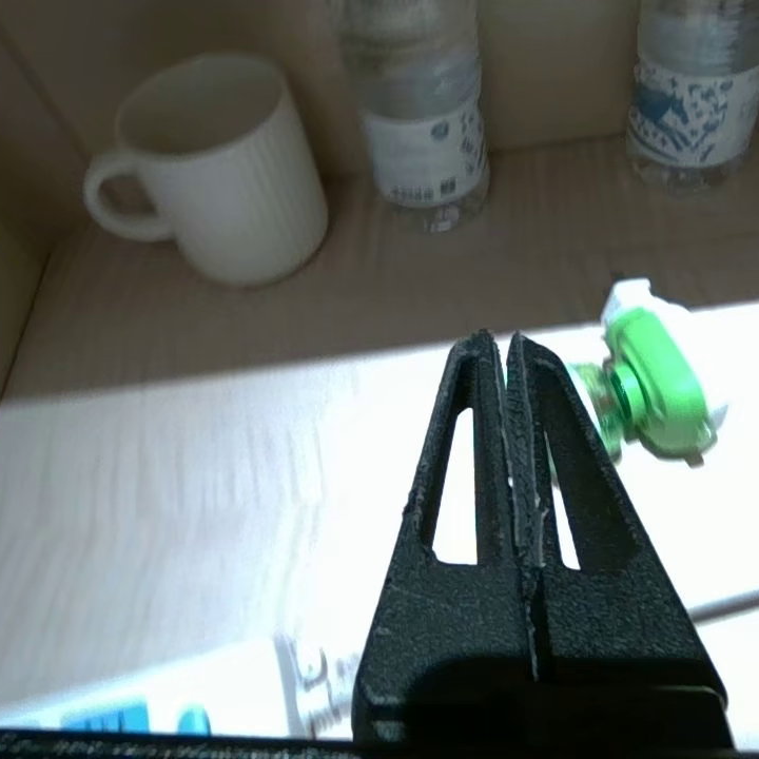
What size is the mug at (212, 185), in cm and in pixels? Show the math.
True size ≈ 11.7 cm
Edge pixels: (182, 253), (269, 62)
Size in pixels = √((269 - 182)² + (253 - 62)²) = 210 px
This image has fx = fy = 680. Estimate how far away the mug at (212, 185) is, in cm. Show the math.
Distance = focal length × true size / size in pixels = 680 × 11.7 / 210 = 37.9 cm
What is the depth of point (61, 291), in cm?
42.9
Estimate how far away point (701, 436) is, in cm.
30.7
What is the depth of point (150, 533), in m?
0.345
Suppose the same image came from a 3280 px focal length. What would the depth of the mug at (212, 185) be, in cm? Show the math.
Distance = focal length × true size / size in pixels = 3280 × 11.7 / 210 = 182.7 cm
